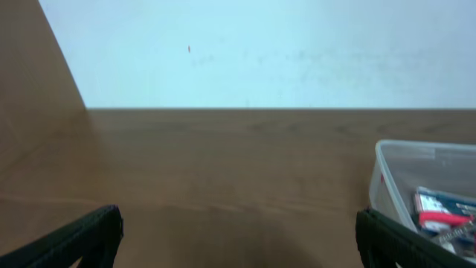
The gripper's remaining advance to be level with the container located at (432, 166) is 0.233 meters.
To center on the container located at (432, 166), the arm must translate right.
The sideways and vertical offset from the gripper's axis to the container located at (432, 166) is 0.293 meters to the right and 0.130 meters down.
